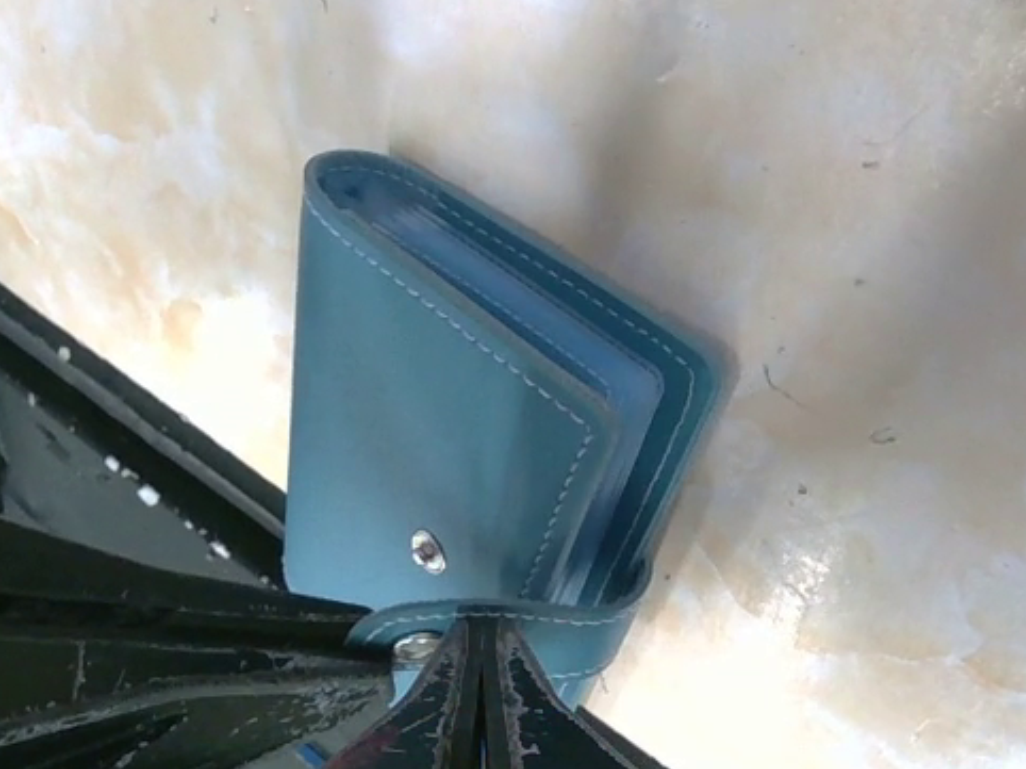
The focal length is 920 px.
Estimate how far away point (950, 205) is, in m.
0.109
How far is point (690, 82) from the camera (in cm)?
12.1
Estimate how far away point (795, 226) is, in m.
0.122
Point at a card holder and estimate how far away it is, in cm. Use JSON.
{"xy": [505, 399], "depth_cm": 13.5}
